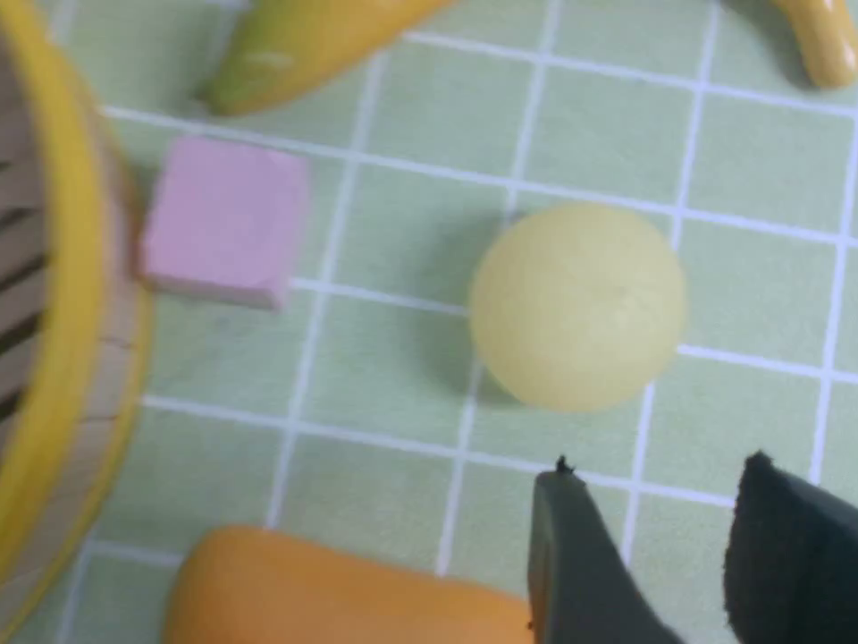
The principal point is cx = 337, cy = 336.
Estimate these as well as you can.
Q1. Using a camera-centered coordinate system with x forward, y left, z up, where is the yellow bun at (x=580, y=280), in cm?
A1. (21.3, -6.4, 1.5)

